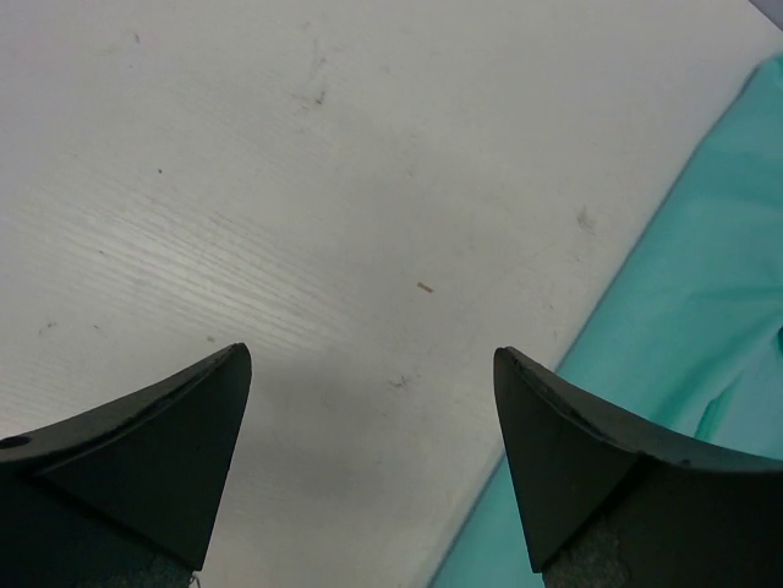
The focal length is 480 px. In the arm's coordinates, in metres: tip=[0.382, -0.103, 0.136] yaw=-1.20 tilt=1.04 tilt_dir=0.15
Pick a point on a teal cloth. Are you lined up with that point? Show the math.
Teal cloth: at (680, 342)
Where the gripper would land if it went straight down: (305, 354)
Offset right in the picture ≈ 0.257 m
Offset up in the picture ≈ 0.010 m
Picture right, in the arm's axes = (cos(yaw), sin(yaw)) = (cos(-1.20), sin(-1.20)) = (0.362, -0.932)
Picture up, in the arm's axes = (-sin(yaw), cos(yaw)) = (0.932, 0.362)
Move = offset right × picture right + offset up × picture up = 0.257 × (0.362, -0.932) + 0.010 × (0.932, 0.362) = (0.102, -0.236) m
Target = tip + move = (0.382, -0.103) + (0.102, -0.236) = (0.484, -0.339) m
Length of the move = √(0.102² + (-0.236)²) = 0.257 m
Lined up (within 0.02 m)? 0.257 ≥ 0.02, so no
